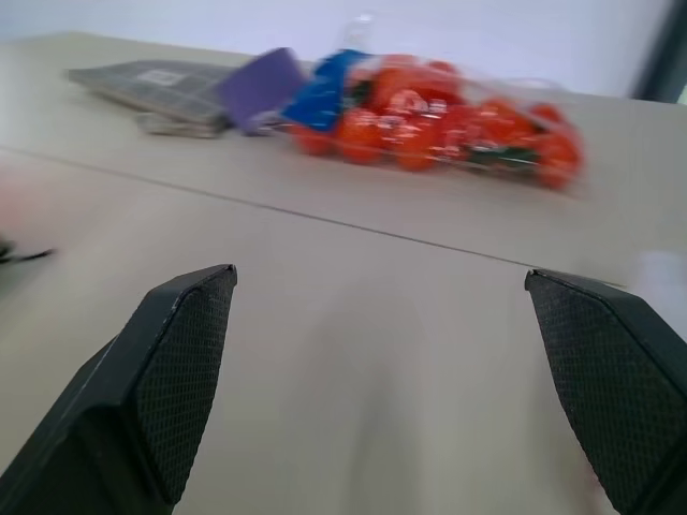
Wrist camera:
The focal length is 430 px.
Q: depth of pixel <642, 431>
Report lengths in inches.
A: approx. 2.5in
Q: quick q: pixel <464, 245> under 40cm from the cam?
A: yes
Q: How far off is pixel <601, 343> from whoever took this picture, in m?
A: approx. 0.072m
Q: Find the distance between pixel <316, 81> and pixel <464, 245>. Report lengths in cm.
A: approx. 19.4cm
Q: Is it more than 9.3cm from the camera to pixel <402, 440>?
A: yes
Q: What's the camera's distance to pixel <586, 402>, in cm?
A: approx. 7.6cm
